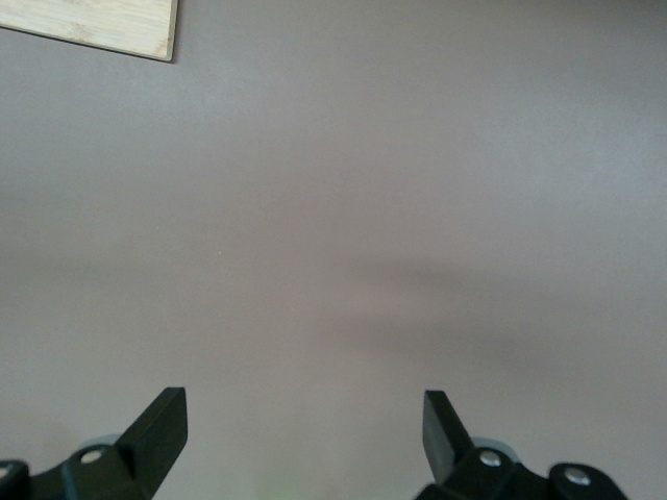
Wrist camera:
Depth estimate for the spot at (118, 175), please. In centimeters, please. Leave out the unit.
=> 50.2
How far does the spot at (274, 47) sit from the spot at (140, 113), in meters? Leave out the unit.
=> 0.181
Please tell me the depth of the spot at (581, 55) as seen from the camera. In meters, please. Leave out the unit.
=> 0.488
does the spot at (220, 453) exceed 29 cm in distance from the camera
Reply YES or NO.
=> YES.
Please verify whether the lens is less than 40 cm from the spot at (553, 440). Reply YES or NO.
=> NO.
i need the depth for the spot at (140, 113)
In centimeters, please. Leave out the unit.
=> 48.6
